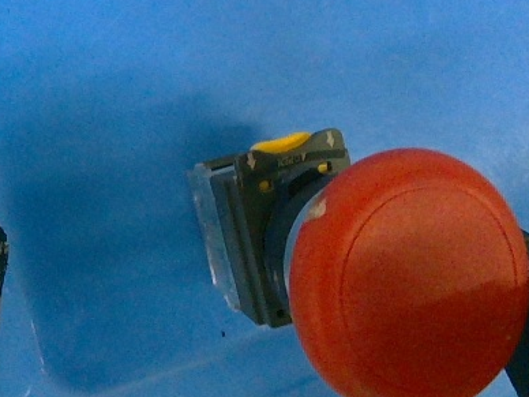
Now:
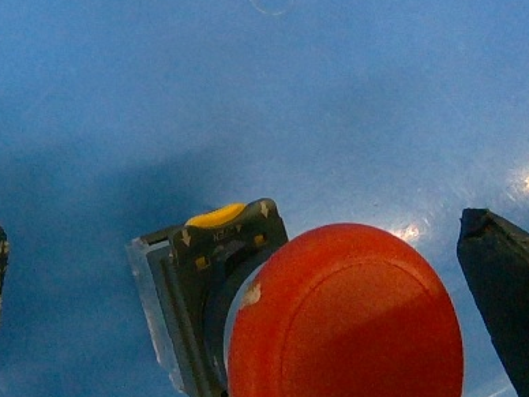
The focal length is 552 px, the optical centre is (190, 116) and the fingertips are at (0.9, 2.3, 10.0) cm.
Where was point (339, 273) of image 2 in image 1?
[406, 194]
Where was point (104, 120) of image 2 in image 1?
[174, 50]
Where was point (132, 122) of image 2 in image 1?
[201, 53]
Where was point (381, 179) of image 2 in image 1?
[445, 124]
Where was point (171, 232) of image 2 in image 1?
[236, 156]
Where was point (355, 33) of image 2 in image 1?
out of view
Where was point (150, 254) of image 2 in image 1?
[214, 177]
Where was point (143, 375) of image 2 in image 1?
[199, 296]
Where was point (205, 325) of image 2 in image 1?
[265, 244]
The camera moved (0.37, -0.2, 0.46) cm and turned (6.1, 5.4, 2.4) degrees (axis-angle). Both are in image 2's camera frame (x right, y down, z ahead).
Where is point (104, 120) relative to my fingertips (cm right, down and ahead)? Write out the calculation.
Match in image 1: (174, 50)
Lens distortion: small
Corrected for the turn = (174, 50) rotated by (-6.1, -5.4, -2.4) degrees = (120, 111)
Disparity in x = 120 - 104 = 16 px
Pixels from centre = 120 - 190 = -70 px
Depth = (focal length * move right - pixels from centre * move ahead) / disparity = (552 * 0.37 - (-70) * 0.46) / 16 = (204.24 - (-32.2)) / 16 = 236.44 / 16 = 14.8 cm
Right of the camera = (x - centre x) * depth / focal length = (104 - 190) * 14.8 / 552 = -2.3 cm
Down from the camera = (y - centre y) * depth / focal length = (120 - 116) * 14.8 / 552 = 0.1 cm
From the fingertips = (right, down, depth) - fingertips = (-2.3, 0.1, 14.8) - (0.9, 2.3, 10.0) = (-3.2, -2.2, 4.8) cm
If I closed now, would that point be between the fingertips? no
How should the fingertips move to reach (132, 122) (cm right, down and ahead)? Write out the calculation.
Match in image 1: (201, 53)
Lens distortion: small
Corrected for the turn = (201, 53) rotated by (-6.1, -5.4, -2.4) degrees = (148, 113)
Disparity in x = 148 - 132 = 16 px
Pixels from centre = 148 - 190 = -42 px
Depth = (focal length * move right - pixels from centre * move ahead) / disparity = (552 * 0.37 - (-42) * 0.46) / 16 = (204.24 - (-19.32)) / 16 = 223.56 / 16 = 14.0 cm
Right of the camera = (x - centre x) * depth / focal length = (132 - 190) * 14.0 / 552 = -1.5 cm
Down from the camera = (y - centre y) * depth / focal length = (122 - 116) * 14.0 / 552 = 0.2 cm
From the fingertips = (right, down, depth) - fingertips = (-1.5, 0.2, 14.0) - (0.9, 2.3, 10.0) = (-2.4, -2.1, 4.0) cm
If I closed now, would that point be between the fingertips? no
